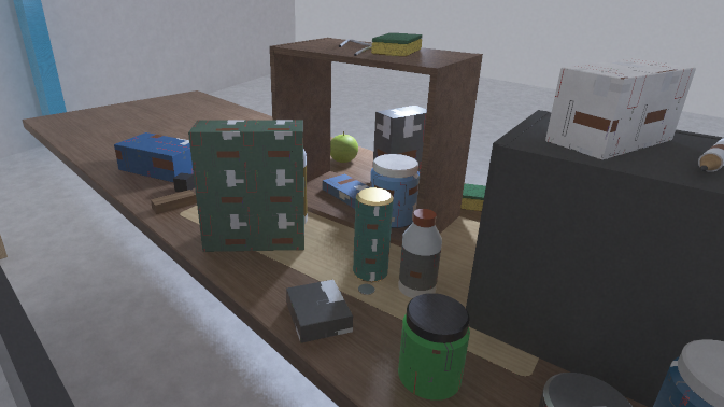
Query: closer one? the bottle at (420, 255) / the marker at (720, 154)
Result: The marker
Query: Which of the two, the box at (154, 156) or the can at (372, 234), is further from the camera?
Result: The box
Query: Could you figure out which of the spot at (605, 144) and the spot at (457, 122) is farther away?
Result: The spot at (457, 122)
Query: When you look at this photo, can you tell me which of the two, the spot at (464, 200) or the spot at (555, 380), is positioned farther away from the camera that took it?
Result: The spot at (464, 200)
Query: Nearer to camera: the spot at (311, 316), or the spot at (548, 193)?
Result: The spot at (548, 193)
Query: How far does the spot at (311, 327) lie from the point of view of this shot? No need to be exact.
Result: 22 in
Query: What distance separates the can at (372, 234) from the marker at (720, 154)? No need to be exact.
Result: 15 in
